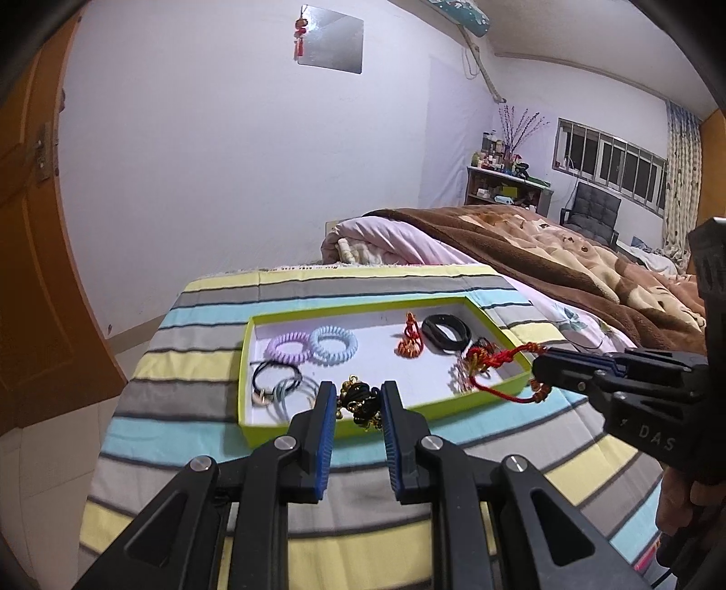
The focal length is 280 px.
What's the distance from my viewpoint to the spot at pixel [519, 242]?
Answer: From the look of it, the spot at pixel [519, 242] is 31.0 inches from the camera.
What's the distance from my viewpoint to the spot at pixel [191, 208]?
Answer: From the look of it, the spot at pixel [191, 208] is 37.9 inches from the camera.
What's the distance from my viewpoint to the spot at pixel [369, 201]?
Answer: From the look of it, the spot at pixel [369, 201] is 62.8 inches from the camera.
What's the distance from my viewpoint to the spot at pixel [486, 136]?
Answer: From the look of it, the spot at pixel [486, 136] is 81.1 inches from the camera.
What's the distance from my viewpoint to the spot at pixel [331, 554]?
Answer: From the look of it, the spot at pixel [331, 554] is 5.3 inches from the camera.
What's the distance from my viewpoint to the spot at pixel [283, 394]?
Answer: From the look of it, the spot at pixel [283, 394] is 9.3 inches from the camera.
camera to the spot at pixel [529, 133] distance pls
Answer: From the viewpoint of this photo, the spot at pixel [529, 133] is 72.3 inches away.
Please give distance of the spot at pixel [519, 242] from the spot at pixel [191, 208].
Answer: As the crow flies, the spot at pixel [519, 242] to the spot at pixel [191, 208] is 50.0 inches.
